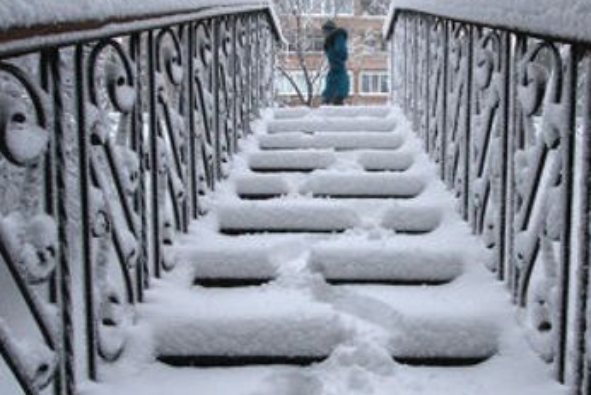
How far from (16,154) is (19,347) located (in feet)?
1.34

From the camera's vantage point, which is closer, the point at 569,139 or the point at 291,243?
the point at 569,139

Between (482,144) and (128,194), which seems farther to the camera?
(482,144)

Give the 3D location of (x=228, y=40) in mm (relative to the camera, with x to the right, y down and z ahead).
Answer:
(-372, -872, 4827)

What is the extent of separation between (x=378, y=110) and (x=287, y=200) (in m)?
2.96

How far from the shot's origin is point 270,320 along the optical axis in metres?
2.56

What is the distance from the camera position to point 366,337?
2523mm

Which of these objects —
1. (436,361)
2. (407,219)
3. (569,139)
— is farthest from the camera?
(407,219)

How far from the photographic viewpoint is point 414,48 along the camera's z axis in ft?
19.6

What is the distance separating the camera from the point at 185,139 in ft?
11.8

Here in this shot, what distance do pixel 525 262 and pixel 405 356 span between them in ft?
1.48

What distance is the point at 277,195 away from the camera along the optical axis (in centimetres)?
419

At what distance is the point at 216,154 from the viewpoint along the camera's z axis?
13.7ft

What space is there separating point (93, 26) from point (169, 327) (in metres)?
0.98

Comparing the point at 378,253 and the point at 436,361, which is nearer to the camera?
the point at 436,361

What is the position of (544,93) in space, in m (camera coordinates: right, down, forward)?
(0.71, -0.30, 2.41)

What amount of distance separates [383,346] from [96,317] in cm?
82

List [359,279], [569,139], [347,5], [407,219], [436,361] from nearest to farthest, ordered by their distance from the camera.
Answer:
[569,139]
[436,361]
[359,279]
[407,219]
[347,5]

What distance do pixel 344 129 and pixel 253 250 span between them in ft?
8.79

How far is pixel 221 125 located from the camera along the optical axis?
4.55 m

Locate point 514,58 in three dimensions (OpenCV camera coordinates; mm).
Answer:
(683, -430, 2643)

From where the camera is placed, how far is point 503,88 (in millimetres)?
2795

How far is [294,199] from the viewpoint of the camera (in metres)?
3.97
